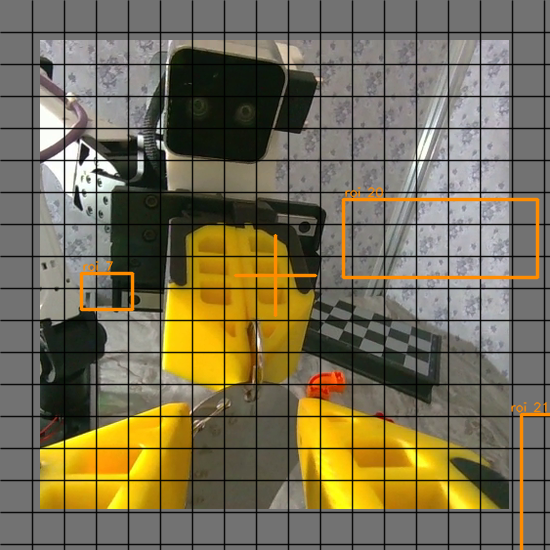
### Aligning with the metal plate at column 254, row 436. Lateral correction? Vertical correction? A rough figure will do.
It needs 0 cm to the right and 2 cm down.

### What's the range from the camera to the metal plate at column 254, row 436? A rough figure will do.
12 cm, roughly.

